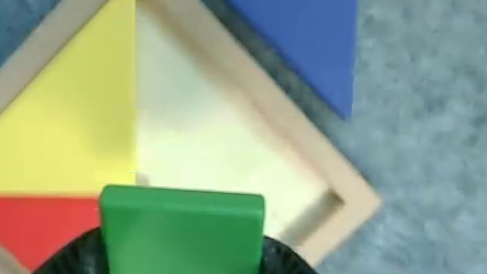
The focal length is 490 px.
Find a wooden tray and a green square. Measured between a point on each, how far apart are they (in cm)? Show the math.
Wooden tray: pixel (341, 206), depth: about 16.9 cm
Green square: pixel (181, 255), depth: about 11.2 cm
Difference in the image plane: about 5.6 cm
Depth difference = 16.9 - 11.2 = 5.7 cm
Straight-line distance = sqrt(difference in the image plane^2 + depth difference^2) = sqrt(5.6^2 + 5.7^2) = 8.0 cm
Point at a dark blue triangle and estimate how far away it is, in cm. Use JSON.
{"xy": [303, 19], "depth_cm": 15.8}
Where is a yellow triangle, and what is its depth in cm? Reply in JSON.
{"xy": [55, 129], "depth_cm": 16.0}
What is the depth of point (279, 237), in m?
0.177
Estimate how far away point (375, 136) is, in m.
0.174
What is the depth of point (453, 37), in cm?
16.9
